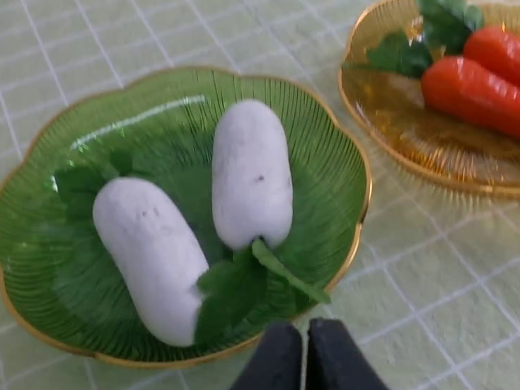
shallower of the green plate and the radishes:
radishes
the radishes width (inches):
1.9
